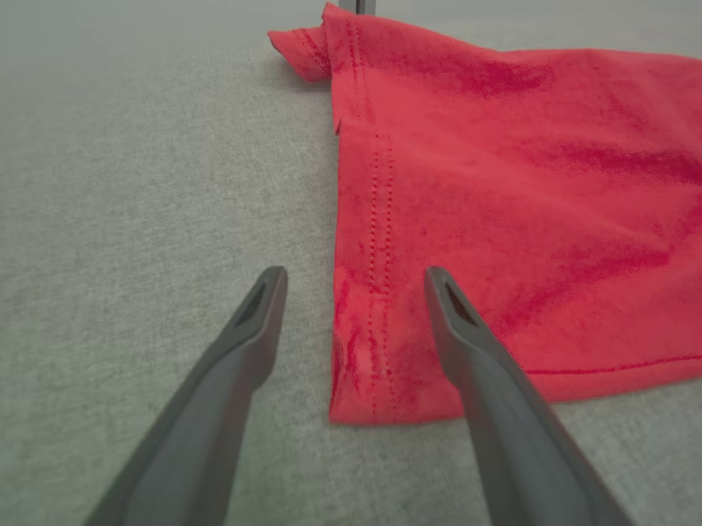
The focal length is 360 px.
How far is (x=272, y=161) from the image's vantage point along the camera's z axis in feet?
0.555

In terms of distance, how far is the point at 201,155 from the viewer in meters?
0.172

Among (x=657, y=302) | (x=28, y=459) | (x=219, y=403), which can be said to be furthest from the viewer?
(x=657, y=302)

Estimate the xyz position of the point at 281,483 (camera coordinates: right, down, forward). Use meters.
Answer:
(-0.018, 0.057, 0.094)

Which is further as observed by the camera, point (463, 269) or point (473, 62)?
point (473, 62)

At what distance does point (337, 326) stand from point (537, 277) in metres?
0.071

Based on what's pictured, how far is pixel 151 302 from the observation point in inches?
4.85

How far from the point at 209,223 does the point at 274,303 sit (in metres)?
0.071

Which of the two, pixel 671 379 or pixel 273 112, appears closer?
pixel 671 379

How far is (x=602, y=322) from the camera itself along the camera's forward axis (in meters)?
0.117

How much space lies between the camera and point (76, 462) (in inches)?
3.75

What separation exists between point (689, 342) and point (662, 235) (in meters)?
0.044

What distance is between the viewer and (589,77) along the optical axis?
0.166m

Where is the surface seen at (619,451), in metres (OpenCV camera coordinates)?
(0.077, 0.054, 0.098)

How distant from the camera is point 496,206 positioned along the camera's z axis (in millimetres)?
127

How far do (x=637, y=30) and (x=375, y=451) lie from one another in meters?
0.463

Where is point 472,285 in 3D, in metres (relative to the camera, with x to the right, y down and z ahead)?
(0.041, 0.008, 0.119)

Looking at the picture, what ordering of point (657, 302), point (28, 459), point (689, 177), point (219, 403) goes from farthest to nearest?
point (689, 177) → point (657, 302) → point (28, 459) → point (219, 403)

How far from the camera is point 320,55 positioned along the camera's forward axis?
19.4 cm

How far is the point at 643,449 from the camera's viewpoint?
0.322 feet

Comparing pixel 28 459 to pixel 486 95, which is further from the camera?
pixel 486 95

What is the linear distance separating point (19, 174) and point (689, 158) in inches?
11.88
